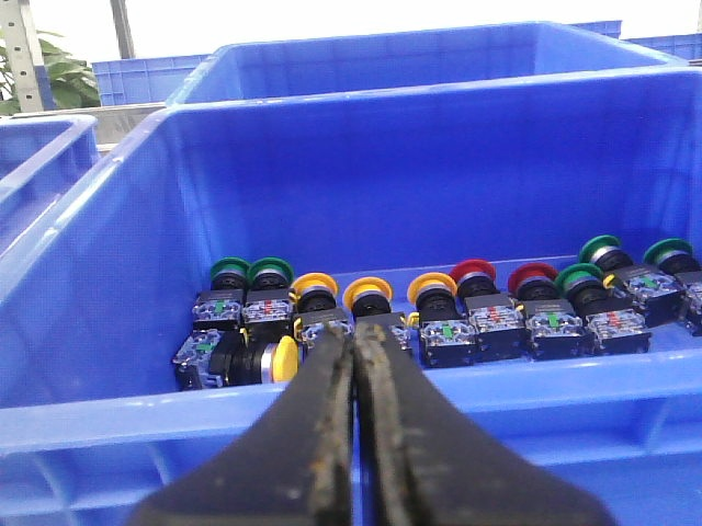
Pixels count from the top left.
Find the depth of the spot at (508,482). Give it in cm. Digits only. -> 6.1
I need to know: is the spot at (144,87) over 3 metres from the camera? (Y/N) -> N
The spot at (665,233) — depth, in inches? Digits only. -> 18.3
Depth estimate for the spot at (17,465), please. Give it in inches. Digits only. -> 5.8
